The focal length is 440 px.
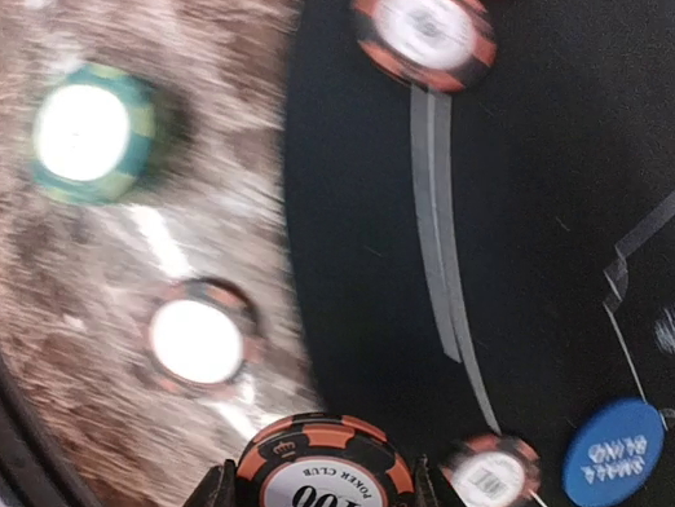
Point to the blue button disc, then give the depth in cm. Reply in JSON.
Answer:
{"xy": [616, 453], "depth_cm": 13.7}

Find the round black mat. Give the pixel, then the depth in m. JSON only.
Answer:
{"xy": [542, 207], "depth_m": 0.134}

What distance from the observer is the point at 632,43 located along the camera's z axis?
12.9 centimetres

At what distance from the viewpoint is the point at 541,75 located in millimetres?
130

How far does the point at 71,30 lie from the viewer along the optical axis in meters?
0.13

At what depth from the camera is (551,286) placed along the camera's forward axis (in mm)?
136

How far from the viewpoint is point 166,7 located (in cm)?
12.9

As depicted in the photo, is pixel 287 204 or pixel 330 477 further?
pixel 287 204

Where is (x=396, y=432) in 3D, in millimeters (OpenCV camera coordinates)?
(20, 60, 139)

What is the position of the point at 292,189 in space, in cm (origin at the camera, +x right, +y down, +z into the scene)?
(-1.3, -1.9, 13.2)

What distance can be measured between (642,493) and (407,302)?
0.477 feet

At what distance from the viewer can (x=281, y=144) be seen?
0.13 metres

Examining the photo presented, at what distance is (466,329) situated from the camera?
13.7 cm

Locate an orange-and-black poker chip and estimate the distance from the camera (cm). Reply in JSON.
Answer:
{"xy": [327, 488], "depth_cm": 8.4}

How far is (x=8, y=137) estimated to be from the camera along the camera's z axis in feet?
0.43

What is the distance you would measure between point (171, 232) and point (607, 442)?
175 mm

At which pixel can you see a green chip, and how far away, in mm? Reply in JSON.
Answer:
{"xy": [92, 129], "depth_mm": 102}

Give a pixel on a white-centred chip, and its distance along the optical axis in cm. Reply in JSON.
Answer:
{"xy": [197, 338], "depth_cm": 13.2}

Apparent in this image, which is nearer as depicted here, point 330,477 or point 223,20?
point 330,477

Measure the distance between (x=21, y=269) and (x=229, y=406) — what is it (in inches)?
3.66
